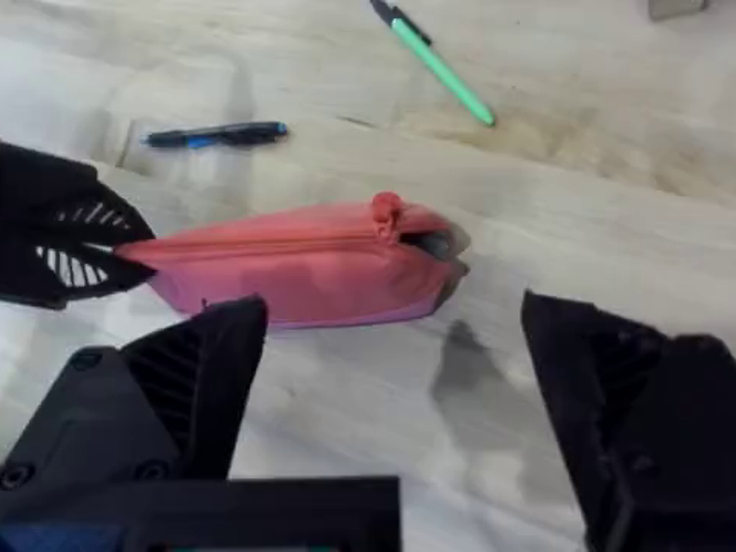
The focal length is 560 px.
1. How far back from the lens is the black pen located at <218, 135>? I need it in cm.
46.7 centimeters.
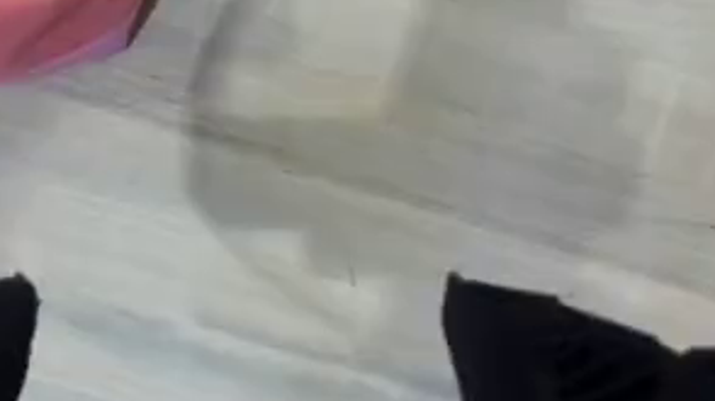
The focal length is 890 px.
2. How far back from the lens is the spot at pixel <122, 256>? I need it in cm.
42.2 centimeters.
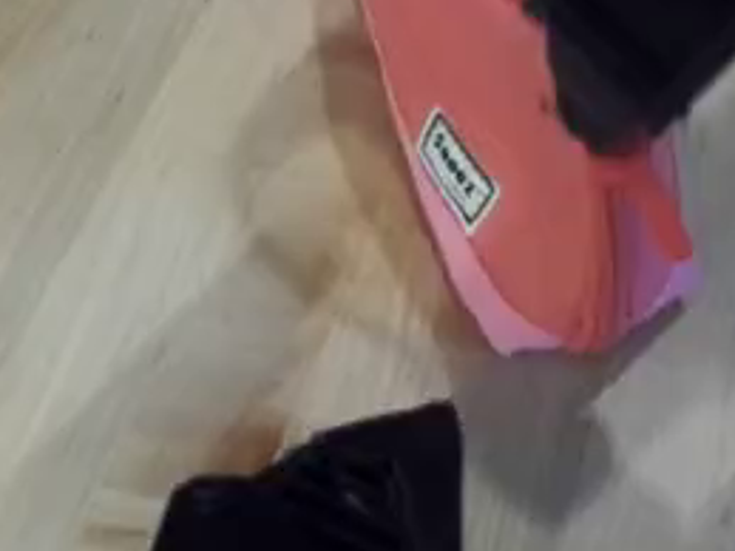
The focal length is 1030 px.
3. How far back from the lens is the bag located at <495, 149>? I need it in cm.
30.6 centimeters.
